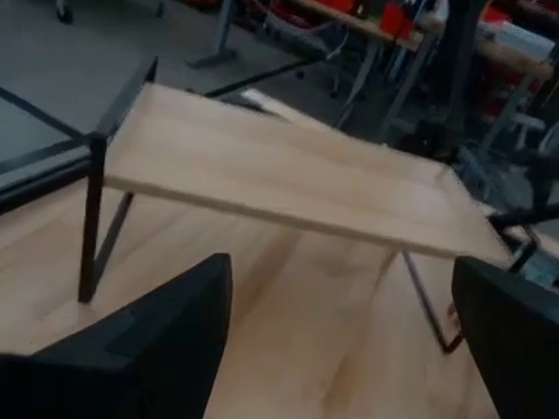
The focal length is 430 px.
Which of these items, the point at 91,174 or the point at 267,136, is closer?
the point at 91,174

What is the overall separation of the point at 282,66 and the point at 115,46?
1.552m

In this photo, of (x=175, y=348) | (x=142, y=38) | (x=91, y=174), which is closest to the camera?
(x=175, y=348)

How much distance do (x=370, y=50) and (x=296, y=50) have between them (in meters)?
1.326

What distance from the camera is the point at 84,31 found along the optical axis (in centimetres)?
351.6

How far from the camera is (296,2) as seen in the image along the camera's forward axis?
3303 mm

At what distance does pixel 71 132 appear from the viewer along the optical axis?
232.5 centimetres

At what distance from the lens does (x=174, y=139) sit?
417 mm

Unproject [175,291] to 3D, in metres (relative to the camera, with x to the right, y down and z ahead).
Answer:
(-0.020, 0.016, 0.084)

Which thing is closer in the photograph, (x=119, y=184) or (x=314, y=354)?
(x=119, y=184)

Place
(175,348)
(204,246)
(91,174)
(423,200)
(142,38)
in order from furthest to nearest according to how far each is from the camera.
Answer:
1. (142,38)
2. (204,246)
3. (423,200)
4. (91,174)
5. (175,348)

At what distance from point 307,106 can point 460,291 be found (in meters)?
3.523

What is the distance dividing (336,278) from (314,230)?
191 mm

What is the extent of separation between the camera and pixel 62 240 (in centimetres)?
47.8

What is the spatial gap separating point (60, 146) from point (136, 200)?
1.866m

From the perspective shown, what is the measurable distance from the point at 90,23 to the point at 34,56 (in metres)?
0.958

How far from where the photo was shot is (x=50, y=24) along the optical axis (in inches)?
134.78

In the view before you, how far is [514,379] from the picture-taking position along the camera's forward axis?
80 millimetres

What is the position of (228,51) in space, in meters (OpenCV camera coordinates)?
(-0.480, -1.520, 4.175)

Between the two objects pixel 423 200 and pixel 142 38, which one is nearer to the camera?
pixel 423 200

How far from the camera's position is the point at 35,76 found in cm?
270.0

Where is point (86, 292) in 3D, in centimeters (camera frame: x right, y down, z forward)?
(-18.0, 7.8, 41.8)

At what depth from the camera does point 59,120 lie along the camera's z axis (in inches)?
93.75
